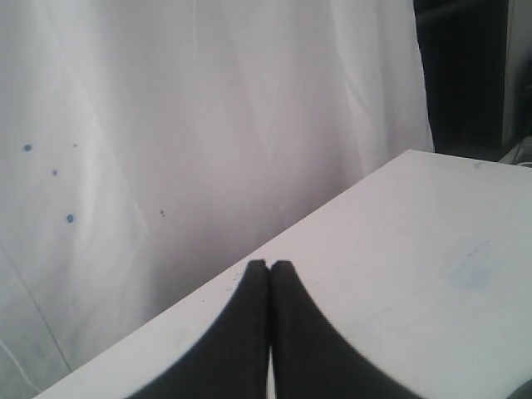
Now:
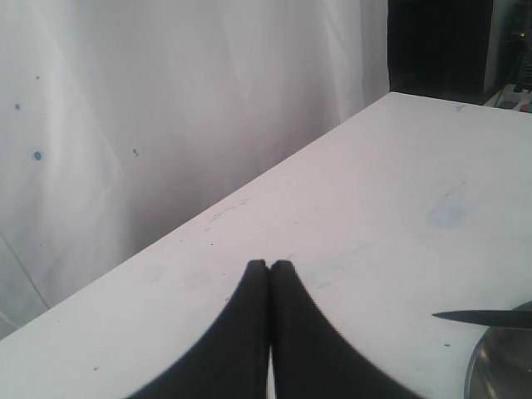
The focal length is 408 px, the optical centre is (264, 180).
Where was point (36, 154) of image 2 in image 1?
[69, 216]
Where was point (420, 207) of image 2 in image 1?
[445, 267]
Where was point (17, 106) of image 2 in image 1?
[54, 172]
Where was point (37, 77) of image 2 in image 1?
[75, 145]
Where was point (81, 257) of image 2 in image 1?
[105, 318]
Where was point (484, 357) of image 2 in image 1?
out of view
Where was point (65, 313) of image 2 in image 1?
[88, 378]
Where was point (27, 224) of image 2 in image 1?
[56, 285]
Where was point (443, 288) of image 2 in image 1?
[475, 354]
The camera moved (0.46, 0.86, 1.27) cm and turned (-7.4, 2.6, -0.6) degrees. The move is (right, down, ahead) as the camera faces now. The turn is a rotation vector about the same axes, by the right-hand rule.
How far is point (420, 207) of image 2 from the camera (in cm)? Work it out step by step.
In image 1: (445, 267)
Lens distortion: small
Without the rotation = (445, 267) rotated by (7.4, -2.6, 0.6) degrees = (419, 214)
Disparity in y = 214 - 207 = 7 px, too small to triangulate
Depth ~ 50.0 cm
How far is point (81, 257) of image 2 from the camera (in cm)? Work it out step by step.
In image 1: (105, 318)
Lens distortion: small
Without the rotation = (105, 318) rotated by (7.4, -2.6, 0.6) degrees = (88, 262)
Disparity in x = 88 - 81 = 7 px, too small to triangulate
Depth ~ 55.0 cm
